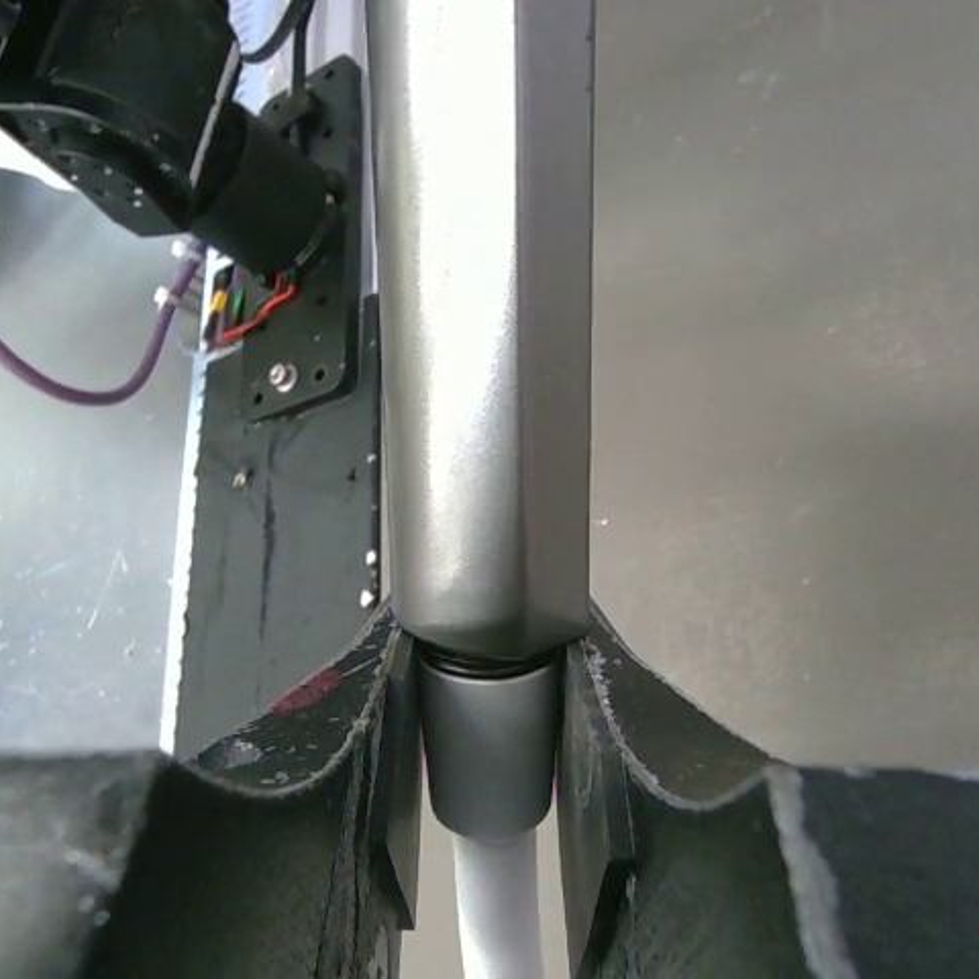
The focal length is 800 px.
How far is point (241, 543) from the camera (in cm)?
37.7
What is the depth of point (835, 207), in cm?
26.4
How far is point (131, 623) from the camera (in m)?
0.411
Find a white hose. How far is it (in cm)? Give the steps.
Location: (492, 871)
Opposite edges: (458, 908), (538, 904)
Span in pixels = sqrt((538 - 458)^2 + (908 - 904)^2) = 80 px
True span: about 1.2 cm
Depth = focal length * true span / span in pixels = 800 * 1.2 / 80 = 12.0 cm
